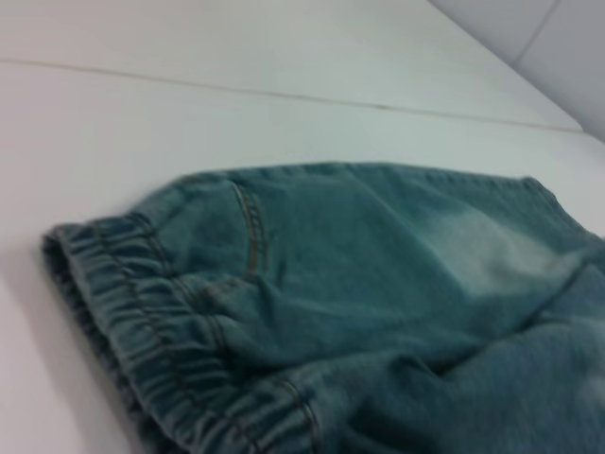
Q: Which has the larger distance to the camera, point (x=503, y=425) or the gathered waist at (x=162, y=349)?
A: point (x=503, y=425)
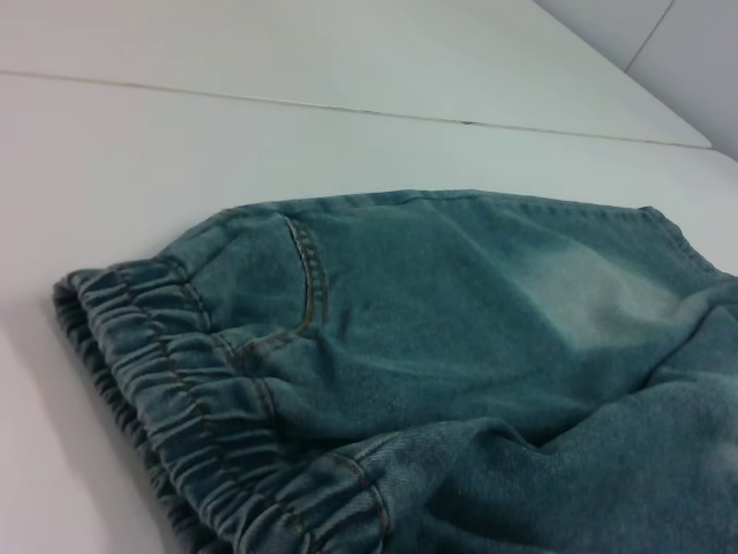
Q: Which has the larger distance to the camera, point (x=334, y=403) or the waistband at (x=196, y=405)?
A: point (x=334, y=403)
